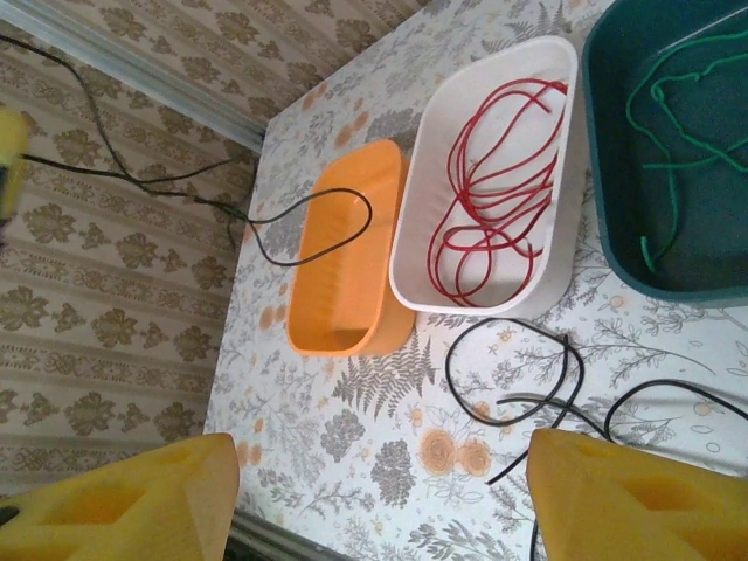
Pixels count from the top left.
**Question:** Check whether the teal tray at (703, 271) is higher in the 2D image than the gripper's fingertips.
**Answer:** Yes.

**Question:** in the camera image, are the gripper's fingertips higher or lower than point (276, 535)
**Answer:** Higher.

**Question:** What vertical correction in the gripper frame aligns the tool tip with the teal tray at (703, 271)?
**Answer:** 51 millimetres down.

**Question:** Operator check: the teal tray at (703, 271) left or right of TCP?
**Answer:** Right.

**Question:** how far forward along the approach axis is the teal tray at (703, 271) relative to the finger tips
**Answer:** About 205 millimetres.

